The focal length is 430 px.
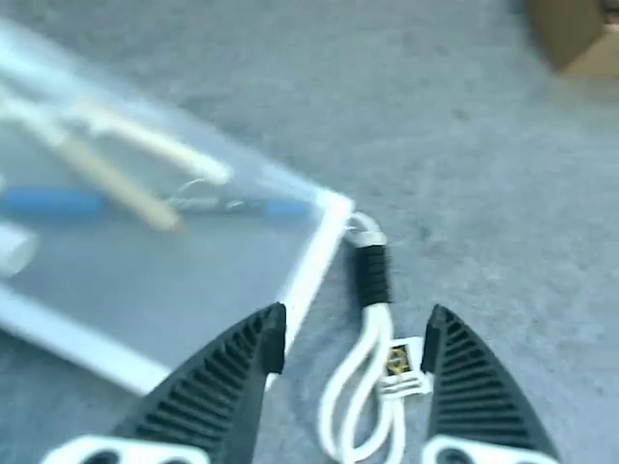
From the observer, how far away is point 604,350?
273mm

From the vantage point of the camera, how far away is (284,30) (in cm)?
27.6

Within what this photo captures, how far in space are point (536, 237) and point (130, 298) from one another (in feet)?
0.796

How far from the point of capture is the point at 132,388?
7.63 inches

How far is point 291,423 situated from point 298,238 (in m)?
0.092

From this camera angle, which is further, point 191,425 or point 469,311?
point 469,311

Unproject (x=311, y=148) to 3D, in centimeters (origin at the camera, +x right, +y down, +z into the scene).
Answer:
(-0.6, -4.9, 25.5)

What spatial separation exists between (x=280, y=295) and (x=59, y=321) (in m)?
0.099

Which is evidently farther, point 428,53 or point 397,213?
point 428,53

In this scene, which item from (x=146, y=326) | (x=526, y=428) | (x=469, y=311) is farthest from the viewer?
(x=469, y=311)

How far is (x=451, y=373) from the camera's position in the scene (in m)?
0.097

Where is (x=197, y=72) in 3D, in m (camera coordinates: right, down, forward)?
(-0.070, -0.091, 0.249)

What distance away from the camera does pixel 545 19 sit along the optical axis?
374 mm

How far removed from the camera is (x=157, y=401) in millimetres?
86

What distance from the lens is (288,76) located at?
10.47 inches

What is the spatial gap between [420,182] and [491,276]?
2.83 inches

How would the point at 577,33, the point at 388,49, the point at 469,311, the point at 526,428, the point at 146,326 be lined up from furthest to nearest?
the point at 577,33
the point at 388,49
the point at 469,311
the point at 146,326
the point at 526,428

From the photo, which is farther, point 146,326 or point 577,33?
point 577,33

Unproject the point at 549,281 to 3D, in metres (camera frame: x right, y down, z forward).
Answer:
(0.143, 0.031, 0.275)

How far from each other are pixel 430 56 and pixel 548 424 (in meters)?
0.244

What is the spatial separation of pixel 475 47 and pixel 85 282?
0.297m

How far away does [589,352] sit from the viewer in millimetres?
268

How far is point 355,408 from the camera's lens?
212 millimetres
